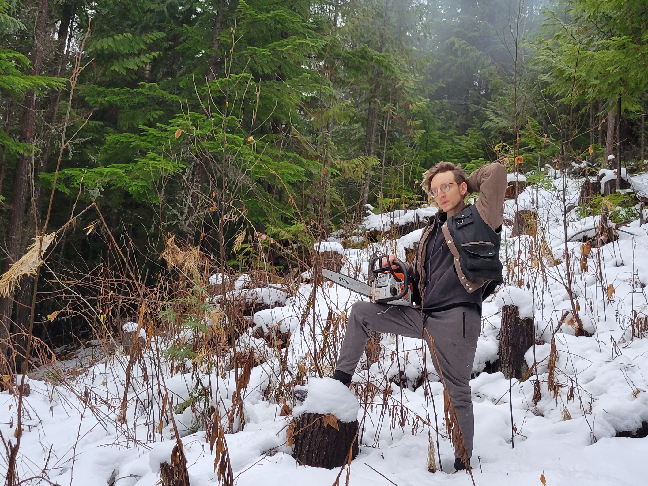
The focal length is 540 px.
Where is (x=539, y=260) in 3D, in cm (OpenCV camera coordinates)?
(195, 16, 466)

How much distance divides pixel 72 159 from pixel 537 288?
9787 millimetres

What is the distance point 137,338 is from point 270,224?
1.08 m

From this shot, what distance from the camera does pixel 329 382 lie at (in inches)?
110

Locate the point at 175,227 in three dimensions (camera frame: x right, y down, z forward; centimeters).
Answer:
(-272, -29, 1055)

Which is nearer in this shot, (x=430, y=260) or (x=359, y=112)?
(x=430, y=260)

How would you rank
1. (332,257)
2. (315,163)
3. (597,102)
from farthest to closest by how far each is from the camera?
(597,102)
(315,163)
(332,257)

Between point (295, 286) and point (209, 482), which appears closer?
point (209, 482)

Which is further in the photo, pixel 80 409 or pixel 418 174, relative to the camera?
pixel 418 174

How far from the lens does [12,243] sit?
30.3ft

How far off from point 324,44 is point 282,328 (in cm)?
670

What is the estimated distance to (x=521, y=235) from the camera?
6205 mm

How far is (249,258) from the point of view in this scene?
490 cm

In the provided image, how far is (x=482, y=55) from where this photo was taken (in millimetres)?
18862

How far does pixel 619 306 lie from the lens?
476cm

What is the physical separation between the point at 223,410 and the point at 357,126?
12.1 m

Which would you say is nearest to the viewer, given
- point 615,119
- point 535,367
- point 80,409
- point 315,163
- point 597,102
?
point 535,367

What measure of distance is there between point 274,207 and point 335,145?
625 centimetres

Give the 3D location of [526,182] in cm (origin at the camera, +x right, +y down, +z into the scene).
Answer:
(317, -94, 810)

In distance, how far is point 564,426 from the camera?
319 cm

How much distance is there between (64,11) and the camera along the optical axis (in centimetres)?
1200

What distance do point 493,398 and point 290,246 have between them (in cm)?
193

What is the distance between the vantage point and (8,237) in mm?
9514
